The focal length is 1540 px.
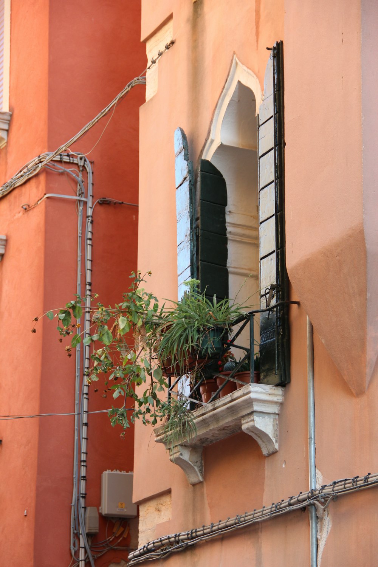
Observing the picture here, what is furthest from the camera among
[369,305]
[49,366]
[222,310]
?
[49,366]

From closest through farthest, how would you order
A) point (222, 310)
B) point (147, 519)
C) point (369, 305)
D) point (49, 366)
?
point (369, 305) → point (222, 310) → point (147, 519) → point (49, 366)

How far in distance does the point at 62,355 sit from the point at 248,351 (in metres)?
4.77

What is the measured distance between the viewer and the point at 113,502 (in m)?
13.9

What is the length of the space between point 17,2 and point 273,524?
9331mm

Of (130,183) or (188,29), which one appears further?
(130,183)

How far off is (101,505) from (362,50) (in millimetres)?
6858

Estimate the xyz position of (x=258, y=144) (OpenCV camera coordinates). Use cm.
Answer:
(46, -91, 1009)

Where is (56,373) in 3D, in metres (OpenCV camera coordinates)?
(-1.22, 0.83, 14.14)

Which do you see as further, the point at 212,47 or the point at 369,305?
the point at 212,47

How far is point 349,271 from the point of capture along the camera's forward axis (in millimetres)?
8127

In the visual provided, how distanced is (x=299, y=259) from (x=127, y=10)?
8300mm

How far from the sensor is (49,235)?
14.7 metres

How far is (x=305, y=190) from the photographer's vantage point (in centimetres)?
867

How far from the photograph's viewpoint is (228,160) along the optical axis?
445 inches

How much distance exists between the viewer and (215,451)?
10.2 m

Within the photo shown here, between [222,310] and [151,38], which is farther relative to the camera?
[151,38]

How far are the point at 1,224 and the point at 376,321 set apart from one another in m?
8.53

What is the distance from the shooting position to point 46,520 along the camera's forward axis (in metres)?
13.4

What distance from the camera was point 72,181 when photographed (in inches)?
595

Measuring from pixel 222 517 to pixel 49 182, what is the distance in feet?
19.2

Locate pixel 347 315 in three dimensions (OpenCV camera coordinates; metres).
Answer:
(0.84, 0.17, 8.19)

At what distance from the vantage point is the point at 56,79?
15.4 m
